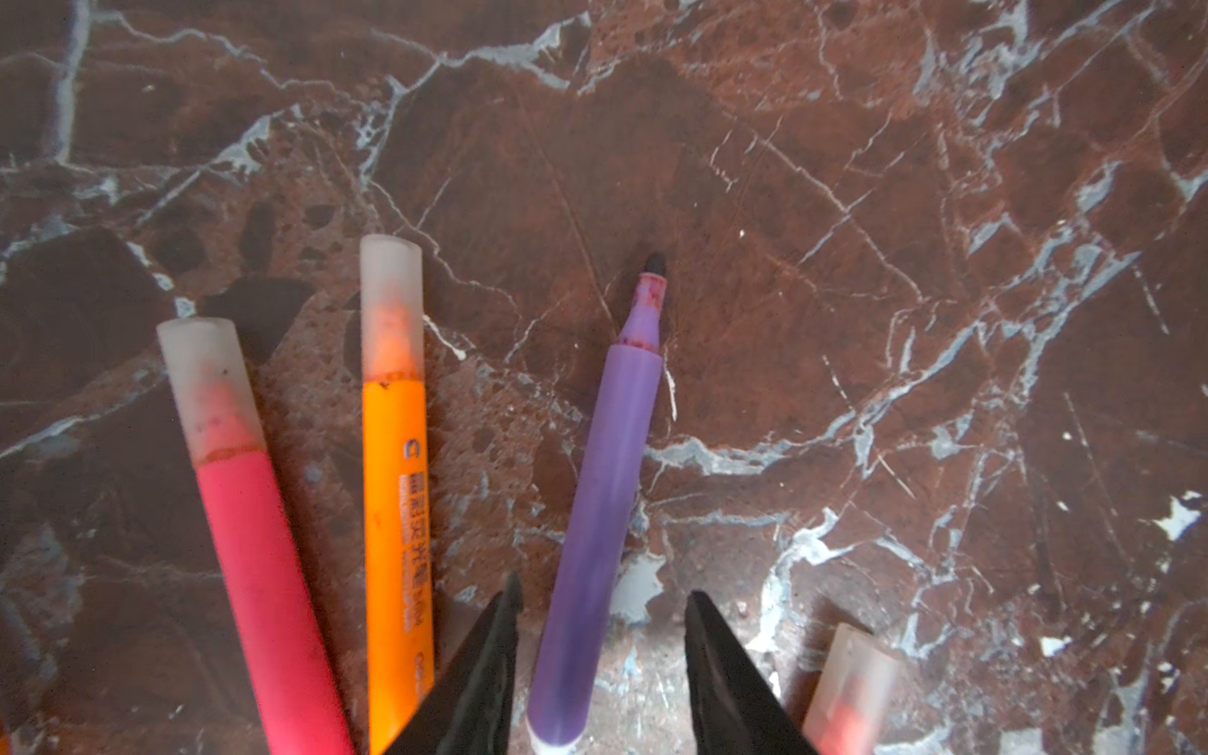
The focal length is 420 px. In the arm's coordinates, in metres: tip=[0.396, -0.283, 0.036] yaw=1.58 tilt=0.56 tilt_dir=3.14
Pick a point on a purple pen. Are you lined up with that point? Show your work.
Purple pen: at (576, 625)
Where the gripper would land: (598, 596)
Offset right in the picture ≈ -0.006 m
Offset up in the picture ≈ -0.007 m
Picture right, in the arm's axes = (cos(yaw), sin(yaw)) = (cos(1.58), sin(1.58)) = (-0.009, 1.000)
Picture up, in the arm's axes = (-sin(yaw), cos(yaw)) = (-1.000, -0.009)
Move = offset right · picture right + offset up · picture up = -0.006 · (-0.009, 1.000) + (-0.007) · (-1.000, -0.009) = (0.007, -0.006) m
New position = tip + move = (0.396, -0.283) + (0.007, -0.006) = (0.403, -0.289) m
Length of the move = √(0.007² + (-0.006)²) = 0.009 m
Lined up (within 0.02 m)? 0.009 < 0.02, so yes
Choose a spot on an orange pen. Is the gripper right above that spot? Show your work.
Orange pen: at (392, 260)
Where the gripper would land: (598, 596)
Offset right in the picture ≈ -0.053 m
Offset up in the picture ≈ 0.080 m
Picture right, in the arm's axes = (cos(yaw), sin(yaw)) = (cos(1.58), sin(1.58)) = (-0.009, 1.000)
Picture up, in the arm's axes = (-sin(yaw), cos(yaw)) = (-1.000, -0.009)
Move = offset right · picture right + offset up · picture up = -0.053 · (-0.009, 1.000) + 0.080 · (-1.000, -0.009) = (-0.080, -0.054) m
New position = tip + move = (0.396, -0.283) + (-0.080, -0.054) = (0.316, -0.337) m
Length of the move = √((-0.080)² + (-0.054)²) = 0.097 m
Lined up (within 0.02 m)? 0.097 ≥ 0.02, so no
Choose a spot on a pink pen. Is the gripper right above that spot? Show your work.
Pink pen: at (207, 375)
Where the gripper would land: (598, 596)
Offset right in the picture ≈ -0.101 m
Offset up in the picture ≈ 0.053 m
Picture right, in the arm's axes = (cos(yaw), sin(yaw)) = (cos(1.58), sin(1.58)) = (-0.009, 1.000)
Picture up, in the arm's axes = (-sin(yaw), cos(yaw)) = (-1.000, -0.009)
Move = offset right · picture right + offset up · picture up = -0.101 · (-0.009, 1.000) + 0.053 · (-1.000, -0.009) = (-0.052, -0.101) m
New position = tip + move = (0.396, -0.283) + (-0.052, -0.101) = (0.344, -0.384) m
Length of the move = √((-0.052)² + (-0.101)²) = 0.114 m
Lined up (within 0.02 m)? 0.114 ≥ 0.02, so no
